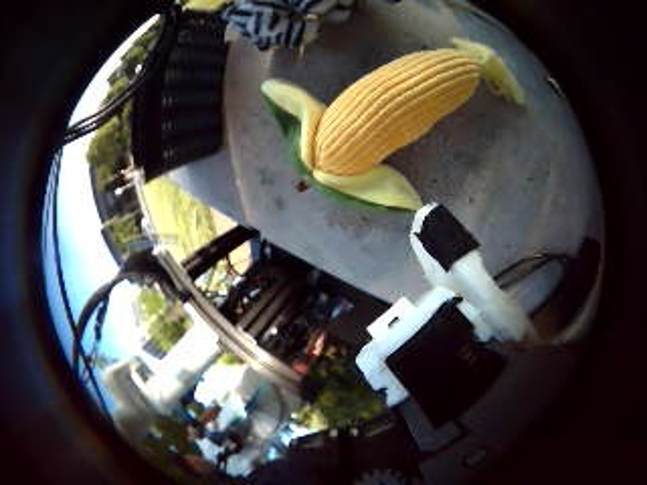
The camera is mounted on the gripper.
- Which of point (269, 211) and point (360, 168) is the camera farther from?
= point (269, 211)
- Which of point (233, 140) and point (241, 249) is the camera farther from?
= point (241, 249)
- Which of point (324, 100) and point (334, 112) is the camera farther from?
= point (324, 100)
- How distant is point (233, 140) from point (360, 168) (centimeters)? A rough figure will do. Leave out the unit.
= 23
- Looking at this photo, what's the depth of point (269, 154) (centimeters)? A rough figure will do. Leave out the unit.
= 19
